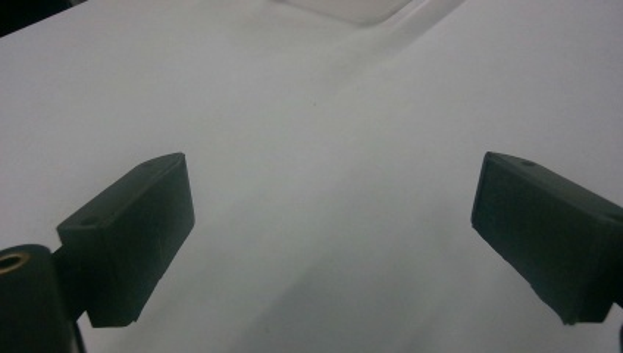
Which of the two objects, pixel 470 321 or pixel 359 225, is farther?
pixel 359 225

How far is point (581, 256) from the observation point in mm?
67

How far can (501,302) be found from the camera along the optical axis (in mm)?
110

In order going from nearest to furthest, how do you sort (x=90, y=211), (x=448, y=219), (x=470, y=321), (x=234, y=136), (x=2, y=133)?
(x=90, y=211) → (x=470, y=321) → (x=448, y=219) → (x=234, y=136) → (x=2, y=133)

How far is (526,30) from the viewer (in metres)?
0.210

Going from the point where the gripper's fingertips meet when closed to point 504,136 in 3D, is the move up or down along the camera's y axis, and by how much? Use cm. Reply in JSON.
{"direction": "up", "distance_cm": 2.2}

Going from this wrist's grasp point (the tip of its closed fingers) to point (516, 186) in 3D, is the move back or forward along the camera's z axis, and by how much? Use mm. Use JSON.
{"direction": "back", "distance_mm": 29}

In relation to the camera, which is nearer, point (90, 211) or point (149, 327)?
point (90, 211)

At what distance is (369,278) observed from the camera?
4.79 inches

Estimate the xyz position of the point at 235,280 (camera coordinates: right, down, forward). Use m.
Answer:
(-0.031, 0.042, 0.129)

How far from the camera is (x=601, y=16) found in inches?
8.17

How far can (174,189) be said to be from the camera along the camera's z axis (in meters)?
0.088

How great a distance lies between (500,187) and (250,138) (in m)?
0.128

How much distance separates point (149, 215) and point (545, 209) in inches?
3.70

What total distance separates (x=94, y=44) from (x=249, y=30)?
5.71 inches

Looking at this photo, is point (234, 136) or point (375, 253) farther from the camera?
point (234, 136)

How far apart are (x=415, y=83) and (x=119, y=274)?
0.178 m

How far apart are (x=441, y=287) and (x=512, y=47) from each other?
168 millimetres

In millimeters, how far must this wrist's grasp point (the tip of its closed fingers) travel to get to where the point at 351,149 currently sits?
56

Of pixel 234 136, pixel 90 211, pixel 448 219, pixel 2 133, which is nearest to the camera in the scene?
pixel 90 211

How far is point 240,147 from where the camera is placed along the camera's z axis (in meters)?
0.176

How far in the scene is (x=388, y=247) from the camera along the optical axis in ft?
0.421

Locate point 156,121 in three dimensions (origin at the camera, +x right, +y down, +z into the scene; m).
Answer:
(-0.098, -0.035, 0.201)

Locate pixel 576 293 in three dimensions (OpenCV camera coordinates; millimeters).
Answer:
(57, 25, 68)

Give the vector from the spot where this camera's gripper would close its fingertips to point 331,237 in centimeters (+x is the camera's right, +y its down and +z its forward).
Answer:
(-0.2, 2.4, 2.3)

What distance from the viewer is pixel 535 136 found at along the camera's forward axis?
0.504 feet

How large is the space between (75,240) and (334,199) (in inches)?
4.00
